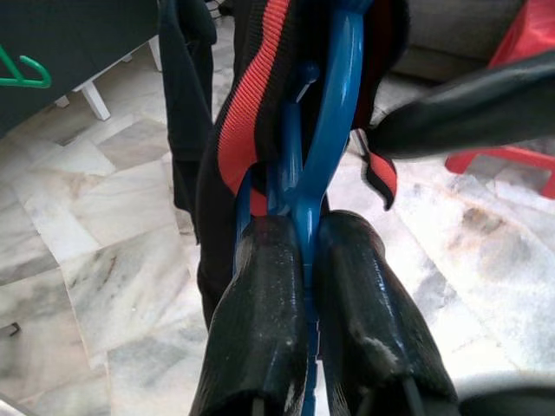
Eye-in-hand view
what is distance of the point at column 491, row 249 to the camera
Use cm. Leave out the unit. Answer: 97.5
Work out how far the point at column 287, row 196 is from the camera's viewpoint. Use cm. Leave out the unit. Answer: 10.2
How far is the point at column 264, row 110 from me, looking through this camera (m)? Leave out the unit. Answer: 0.100
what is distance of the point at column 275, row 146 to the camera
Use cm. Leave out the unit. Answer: 10.8
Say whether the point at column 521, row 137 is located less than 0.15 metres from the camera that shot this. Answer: Yes.
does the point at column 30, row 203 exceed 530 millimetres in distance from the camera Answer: Yes.
